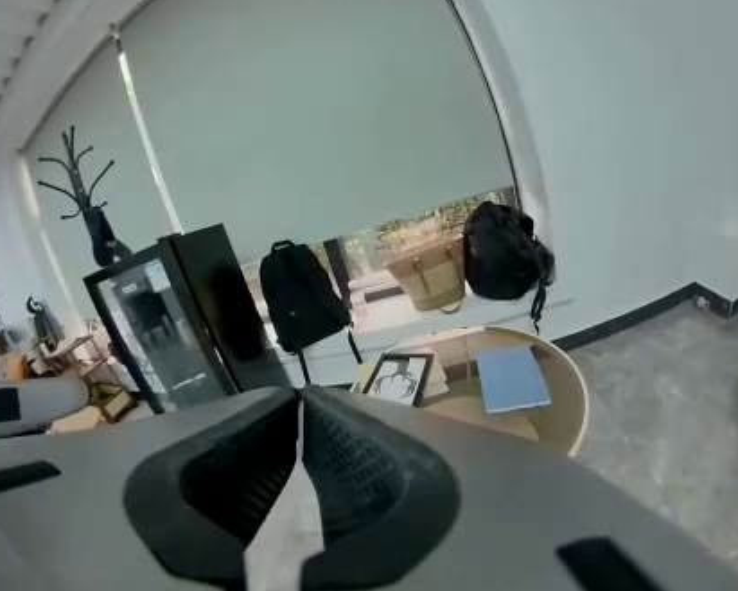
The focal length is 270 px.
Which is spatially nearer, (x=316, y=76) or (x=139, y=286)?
(x=139, y=286)

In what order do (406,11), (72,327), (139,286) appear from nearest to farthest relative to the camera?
1. (139,286)
2. (406,11)
3. (72,327)

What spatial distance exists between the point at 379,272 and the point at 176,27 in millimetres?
1924

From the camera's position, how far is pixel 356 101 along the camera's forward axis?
1.070 metres

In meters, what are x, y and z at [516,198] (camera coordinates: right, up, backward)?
(0.722, 0.436, -1.243)

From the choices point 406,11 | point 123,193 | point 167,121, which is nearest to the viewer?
point 406,11

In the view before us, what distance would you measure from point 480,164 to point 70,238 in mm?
3013

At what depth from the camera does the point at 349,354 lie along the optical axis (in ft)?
4.485

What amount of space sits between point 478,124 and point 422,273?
2.370ft

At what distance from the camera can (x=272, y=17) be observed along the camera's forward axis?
0.877 m

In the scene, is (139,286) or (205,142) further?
(205,142)

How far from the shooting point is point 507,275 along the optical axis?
1073mm

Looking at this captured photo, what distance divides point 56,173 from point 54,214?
39.3 centimetres

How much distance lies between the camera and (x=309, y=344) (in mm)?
1292

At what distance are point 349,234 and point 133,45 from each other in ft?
6.122

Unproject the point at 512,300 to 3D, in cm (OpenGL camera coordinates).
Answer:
(61.8, -3.4, -117.7)

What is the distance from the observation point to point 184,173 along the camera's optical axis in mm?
1210

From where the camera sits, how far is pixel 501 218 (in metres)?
0.988

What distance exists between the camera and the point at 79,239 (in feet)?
4.640

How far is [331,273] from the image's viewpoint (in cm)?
145.0

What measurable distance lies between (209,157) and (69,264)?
6.254 ft

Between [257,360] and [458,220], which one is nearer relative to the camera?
[257,360]

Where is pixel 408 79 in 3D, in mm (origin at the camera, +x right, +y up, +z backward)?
(226, 946, -1027)
